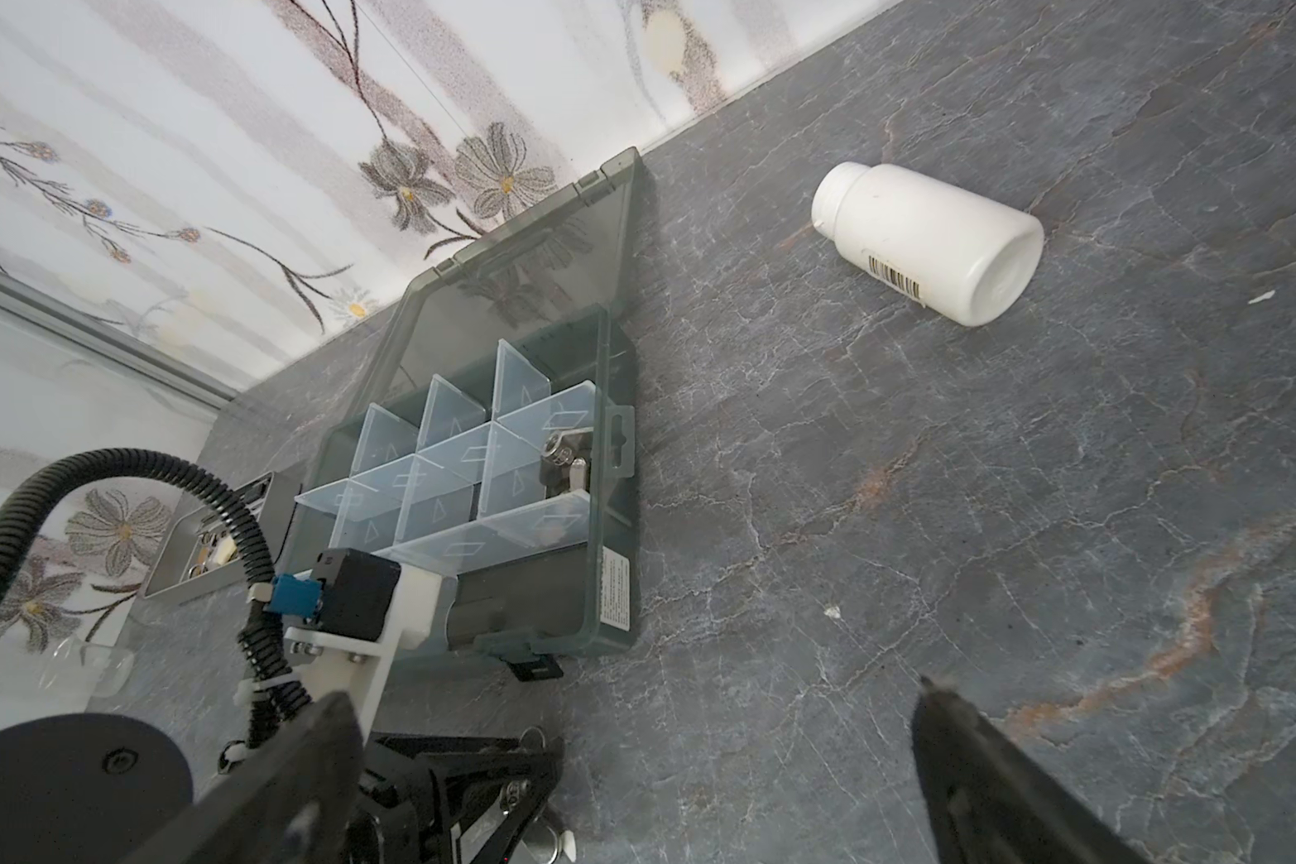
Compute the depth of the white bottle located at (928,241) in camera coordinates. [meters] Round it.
Approx. 0.25 meters
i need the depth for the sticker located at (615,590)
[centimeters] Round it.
Approx. 29 centimeters
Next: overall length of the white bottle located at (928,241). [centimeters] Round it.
Approx. 11 centimeters
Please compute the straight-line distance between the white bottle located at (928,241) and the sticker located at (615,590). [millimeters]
Approx. 214 millimeters
